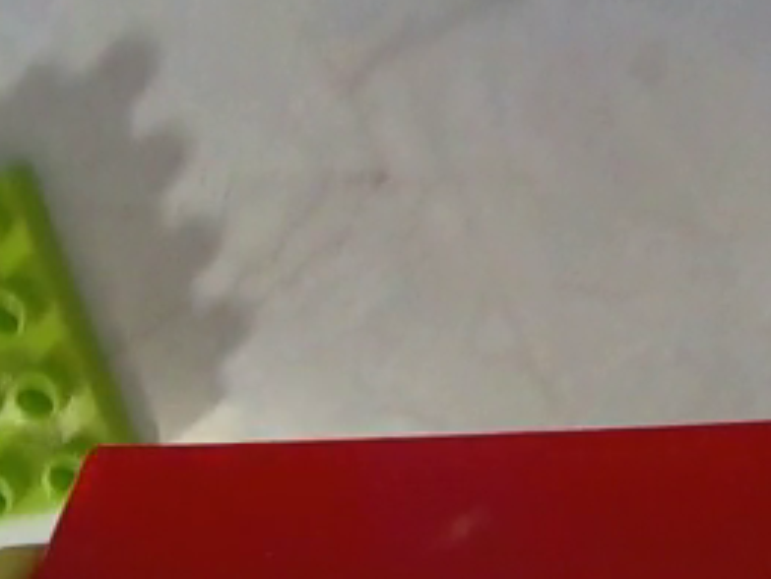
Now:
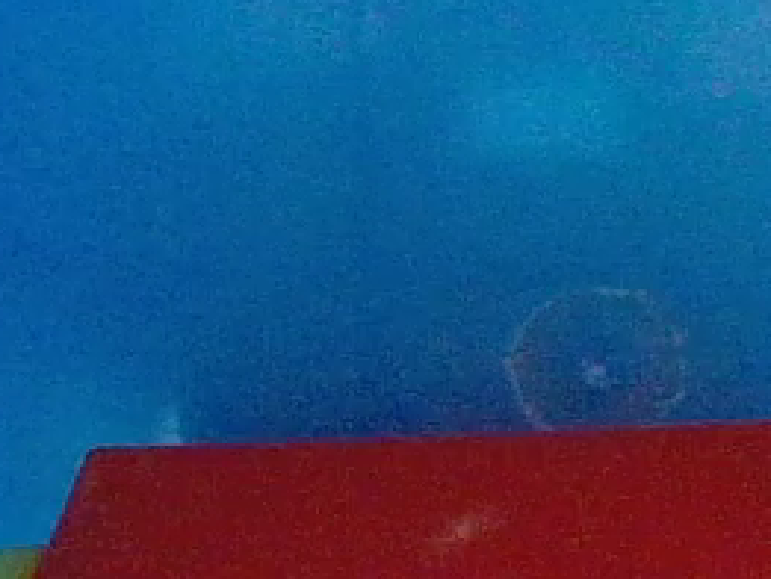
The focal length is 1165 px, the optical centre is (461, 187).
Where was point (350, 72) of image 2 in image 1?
out of view
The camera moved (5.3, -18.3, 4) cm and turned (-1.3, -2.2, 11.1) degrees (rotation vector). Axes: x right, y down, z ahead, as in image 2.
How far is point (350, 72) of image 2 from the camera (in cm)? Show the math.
Same point in image 1: out of view, so can't triangulate
Depth by eye: about 9.7 cm
